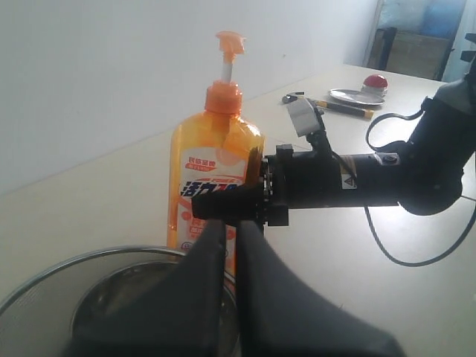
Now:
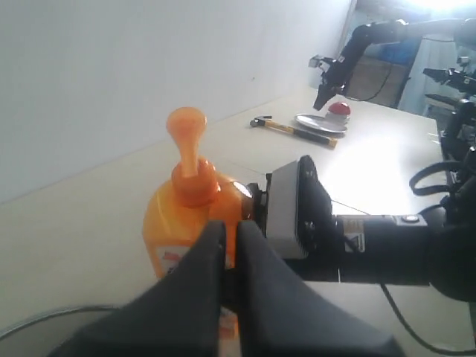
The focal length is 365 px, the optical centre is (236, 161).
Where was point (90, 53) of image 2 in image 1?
[124, 31]
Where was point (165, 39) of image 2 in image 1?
[194, 16]
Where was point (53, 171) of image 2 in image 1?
[97, 146]
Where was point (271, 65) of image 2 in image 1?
[303, 41]
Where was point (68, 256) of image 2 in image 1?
[113, 217]
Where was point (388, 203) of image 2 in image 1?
hidden
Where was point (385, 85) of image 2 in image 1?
[427, 59]
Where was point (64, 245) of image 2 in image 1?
[109, 208]
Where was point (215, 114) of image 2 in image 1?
[247, 92]
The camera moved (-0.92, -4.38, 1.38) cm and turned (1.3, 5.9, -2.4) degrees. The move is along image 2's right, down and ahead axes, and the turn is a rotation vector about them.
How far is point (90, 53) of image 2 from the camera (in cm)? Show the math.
Same point in image 1: (124, 31)
Lens distortion: small
Without the rotation = (124, 31) rotated by (-1.3, -5.9, 2.4) degrees = (88, 30)
Shift in y = 30 - 53 = -23 px
Pixels from centre = 30 - 161 = -131 px
Depth = (focal length * move down - pixels from centre * move ahead) / shift = (365 * (-4.38) - (-131) * 1.38) / (-23) = (-1598.7 - (-180.78)) / (-23) = -1417.92 / (-23) = 61.6 cm
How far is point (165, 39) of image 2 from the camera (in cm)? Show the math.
Same point in image 1: (194, 16)
Lens distortion: small
Without the rotation = (194, 16) rotated by (-1.3, -5.9, 2.4) degrees = (162, 21)
Shift in y = 21 - 39 = -18 px
Pixels from centre = 21 - 161 = -140 px
Depth = (focal length * move down - pixels from centre * move ahead) / shift = (365 * (-4.38) - (-140) * 1.38) / (-18) = (-1598.7 - (-193.2)) / (-18) = -1405.5 / (-18) = 78.1 cm
